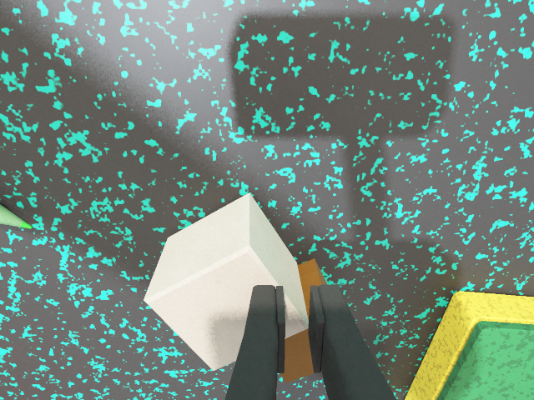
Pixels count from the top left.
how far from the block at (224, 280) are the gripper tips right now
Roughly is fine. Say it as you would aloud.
Three centimetres

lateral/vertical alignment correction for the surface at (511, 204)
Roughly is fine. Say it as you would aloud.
Ten centimetres to the right, two centimetres up

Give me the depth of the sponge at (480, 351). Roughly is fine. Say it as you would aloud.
Seventeen centimetres

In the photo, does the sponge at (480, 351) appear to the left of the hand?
No

